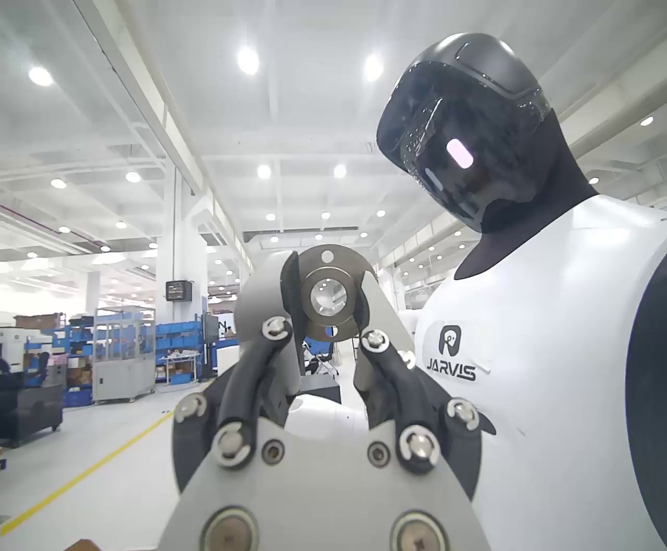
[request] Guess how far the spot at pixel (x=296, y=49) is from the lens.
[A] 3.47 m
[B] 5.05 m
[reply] A
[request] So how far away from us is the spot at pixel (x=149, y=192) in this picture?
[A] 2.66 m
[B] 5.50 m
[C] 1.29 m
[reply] B
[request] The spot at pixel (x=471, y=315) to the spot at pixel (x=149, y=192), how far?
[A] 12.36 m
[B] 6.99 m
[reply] B
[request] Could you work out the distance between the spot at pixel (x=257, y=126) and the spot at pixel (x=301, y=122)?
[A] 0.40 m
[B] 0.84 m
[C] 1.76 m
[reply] B
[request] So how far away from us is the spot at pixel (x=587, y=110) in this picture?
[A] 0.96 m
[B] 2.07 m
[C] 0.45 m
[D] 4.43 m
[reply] D
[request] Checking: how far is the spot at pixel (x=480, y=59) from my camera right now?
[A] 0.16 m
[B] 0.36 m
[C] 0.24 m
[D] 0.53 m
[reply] C
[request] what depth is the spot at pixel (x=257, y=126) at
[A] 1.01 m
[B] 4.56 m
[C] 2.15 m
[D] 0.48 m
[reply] B
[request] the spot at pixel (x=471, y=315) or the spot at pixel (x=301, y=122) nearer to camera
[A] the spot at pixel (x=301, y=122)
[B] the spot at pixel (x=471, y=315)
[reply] B
